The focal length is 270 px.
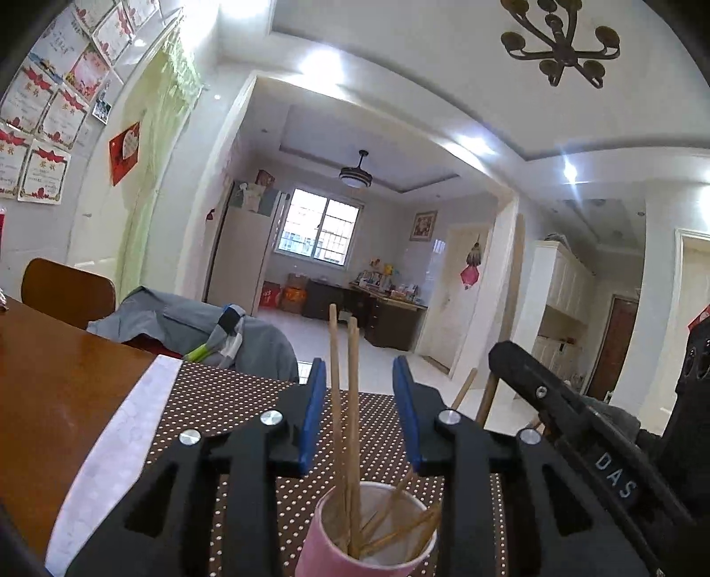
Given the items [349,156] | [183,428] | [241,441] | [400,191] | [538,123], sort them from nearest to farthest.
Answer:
[241,441]
[183,428]
[538,123]
[349,156]
[400,191]

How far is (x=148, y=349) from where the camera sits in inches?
18.93

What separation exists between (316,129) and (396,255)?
8.612 feet

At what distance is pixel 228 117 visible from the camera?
1609 mm

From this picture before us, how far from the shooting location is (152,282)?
1.72 metres

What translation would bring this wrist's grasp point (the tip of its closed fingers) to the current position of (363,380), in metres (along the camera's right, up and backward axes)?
(0.047, -0.740, -2.320)

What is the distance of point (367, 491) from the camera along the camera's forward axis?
166 mm

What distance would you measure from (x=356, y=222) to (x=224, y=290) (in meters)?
2.39

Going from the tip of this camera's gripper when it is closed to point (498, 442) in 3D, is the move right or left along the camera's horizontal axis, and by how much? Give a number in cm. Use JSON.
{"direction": "right", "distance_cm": 4.2}

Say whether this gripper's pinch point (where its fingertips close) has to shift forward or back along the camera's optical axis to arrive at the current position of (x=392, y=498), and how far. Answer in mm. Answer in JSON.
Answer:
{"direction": "forward", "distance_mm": 31}

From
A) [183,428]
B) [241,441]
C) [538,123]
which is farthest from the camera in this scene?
[538,123]

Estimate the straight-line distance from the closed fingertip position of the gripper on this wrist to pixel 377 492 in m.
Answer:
0.12

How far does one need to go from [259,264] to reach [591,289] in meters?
4.93

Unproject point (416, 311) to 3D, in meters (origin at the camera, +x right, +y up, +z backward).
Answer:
(0.827, -0.217, -3.818)

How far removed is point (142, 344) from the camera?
473mm

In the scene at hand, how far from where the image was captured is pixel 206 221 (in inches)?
84.61

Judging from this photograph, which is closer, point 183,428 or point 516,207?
point 183,428

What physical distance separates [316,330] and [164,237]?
2356mm

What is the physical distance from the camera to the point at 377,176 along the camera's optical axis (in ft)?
12.72

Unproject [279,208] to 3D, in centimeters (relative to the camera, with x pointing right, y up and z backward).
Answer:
(-98.0, 109.0, -317.4)

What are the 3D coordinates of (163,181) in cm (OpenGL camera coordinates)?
(-149.8, 88.3, -156.5)

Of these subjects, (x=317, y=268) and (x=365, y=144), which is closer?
(x=365, y=144)

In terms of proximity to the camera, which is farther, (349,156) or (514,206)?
(349,156)

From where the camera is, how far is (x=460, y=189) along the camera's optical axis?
3.39m

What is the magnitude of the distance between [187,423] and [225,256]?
3.20 m

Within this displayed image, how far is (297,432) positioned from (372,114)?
2.58m

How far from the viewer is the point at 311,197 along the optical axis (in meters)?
4.11
